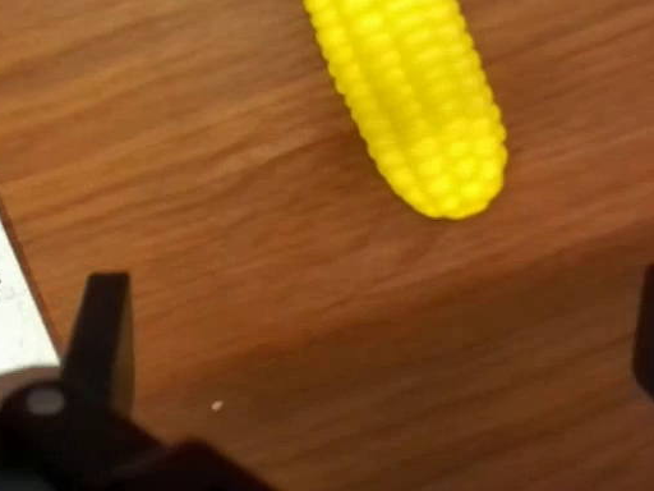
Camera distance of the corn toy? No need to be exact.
20 cm, roughly.
